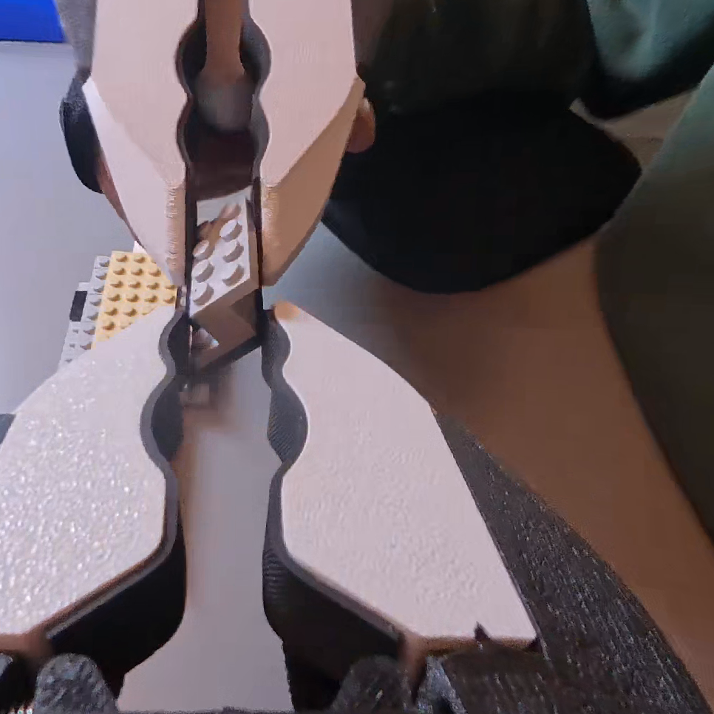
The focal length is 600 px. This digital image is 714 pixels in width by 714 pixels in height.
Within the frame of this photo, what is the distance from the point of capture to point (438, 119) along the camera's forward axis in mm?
368

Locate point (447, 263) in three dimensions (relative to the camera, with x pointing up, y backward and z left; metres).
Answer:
(0.045, -0.304, -0.038)

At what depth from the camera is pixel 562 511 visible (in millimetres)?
248

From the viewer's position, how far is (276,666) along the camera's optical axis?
191 mm

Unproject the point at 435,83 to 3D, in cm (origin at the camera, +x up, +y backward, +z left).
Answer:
(14.6, -33.5, -3.5)

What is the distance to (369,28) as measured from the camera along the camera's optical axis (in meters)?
0.158

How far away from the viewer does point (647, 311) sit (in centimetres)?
28.5

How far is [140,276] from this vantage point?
9.97 inches

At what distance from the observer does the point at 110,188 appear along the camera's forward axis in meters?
0.166

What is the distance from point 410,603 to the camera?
7.0 centimetres

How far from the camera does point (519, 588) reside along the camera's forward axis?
74mm

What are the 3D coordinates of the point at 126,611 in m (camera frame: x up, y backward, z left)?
(-0.029, -0.065, 0.027)
